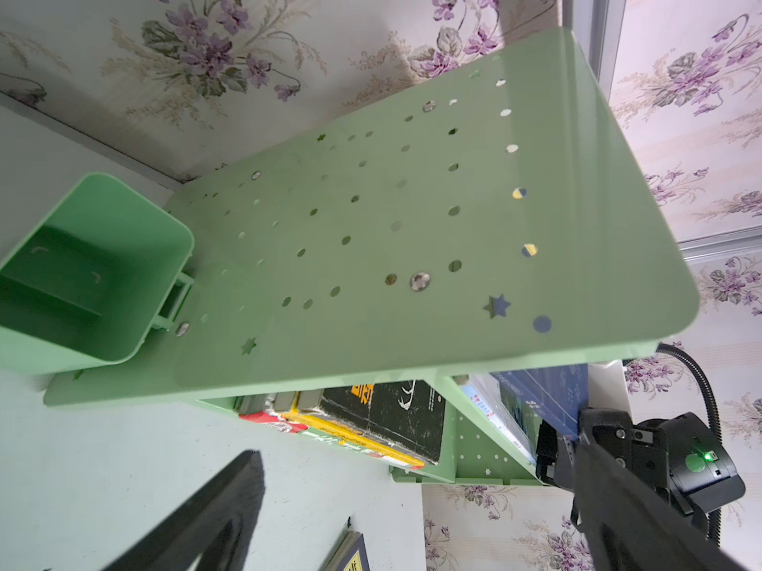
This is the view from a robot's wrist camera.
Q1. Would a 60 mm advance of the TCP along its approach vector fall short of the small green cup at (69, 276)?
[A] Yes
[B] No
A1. A

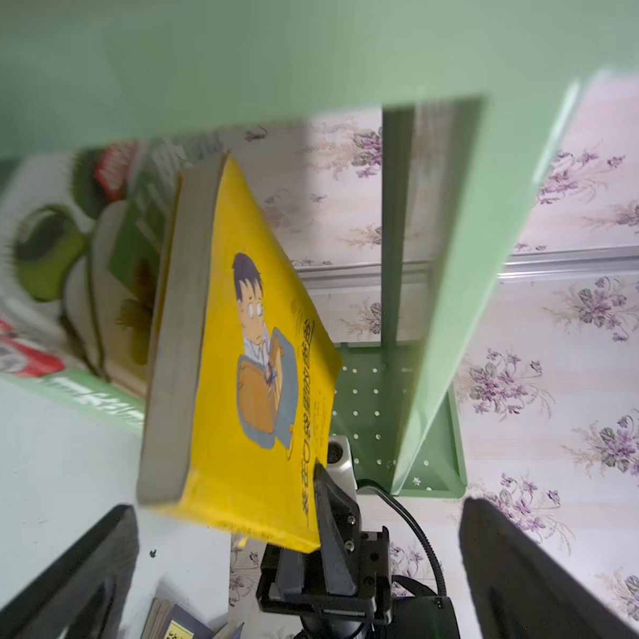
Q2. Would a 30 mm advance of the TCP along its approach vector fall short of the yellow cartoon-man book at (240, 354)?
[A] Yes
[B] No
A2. A

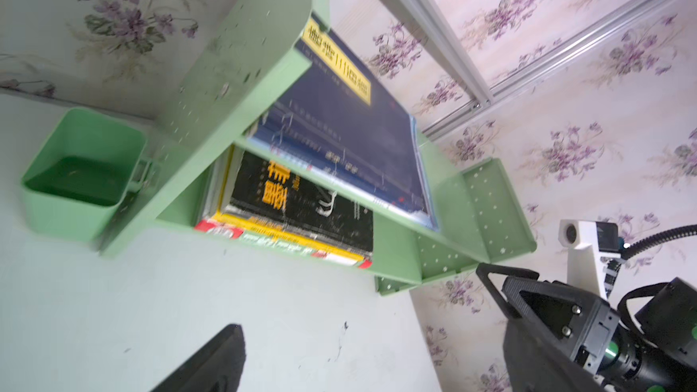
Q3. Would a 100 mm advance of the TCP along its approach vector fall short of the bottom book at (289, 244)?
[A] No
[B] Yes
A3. B

